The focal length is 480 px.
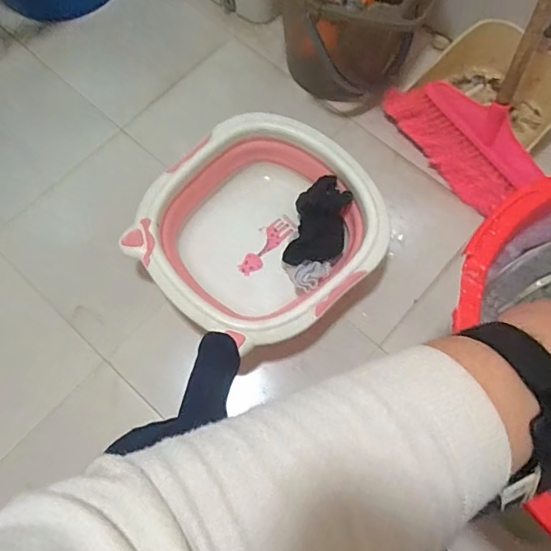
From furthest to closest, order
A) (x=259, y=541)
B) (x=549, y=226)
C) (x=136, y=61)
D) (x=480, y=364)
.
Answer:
(x=136, y=61) → (x=549, y=226) → (x=480, y=364) → (x=259, y=541)

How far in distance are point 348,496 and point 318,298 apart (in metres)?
0.497

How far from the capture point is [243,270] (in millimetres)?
791

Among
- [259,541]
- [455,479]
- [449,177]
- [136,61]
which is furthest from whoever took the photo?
[136,61]

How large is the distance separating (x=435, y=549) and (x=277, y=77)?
34.17 inches

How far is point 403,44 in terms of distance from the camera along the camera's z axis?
33.64 inches

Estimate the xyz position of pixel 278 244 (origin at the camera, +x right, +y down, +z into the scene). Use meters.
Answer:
(0.005, -0.052, 0.804)

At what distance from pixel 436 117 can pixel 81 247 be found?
629 millimetres

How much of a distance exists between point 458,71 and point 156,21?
594 millimetres

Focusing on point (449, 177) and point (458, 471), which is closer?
point (458, 471)

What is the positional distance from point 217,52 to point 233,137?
285mm

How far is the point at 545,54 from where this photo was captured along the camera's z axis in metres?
0.791

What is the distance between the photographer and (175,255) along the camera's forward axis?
75.3 centimetres

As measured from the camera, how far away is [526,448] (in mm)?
223

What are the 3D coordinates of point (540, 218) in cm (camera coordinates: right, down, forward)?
(25.3, -5.4, 46.2)

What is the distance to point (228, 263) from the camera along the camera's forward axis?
0.789 metres

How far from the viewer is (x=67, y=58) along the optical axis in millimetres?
907

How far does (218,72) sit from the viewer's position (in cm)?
92.6

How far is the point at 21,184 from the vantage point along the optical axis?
850 mm

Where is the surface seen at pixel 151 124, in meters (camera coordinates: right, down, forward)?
(-0.229, -0.279, 0.890)

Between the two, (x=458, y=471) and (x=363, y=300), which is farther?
(x=363, y=300)

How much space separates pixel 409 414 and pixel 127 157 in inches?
30.48

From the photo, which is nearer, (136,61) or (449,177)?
(449,177)
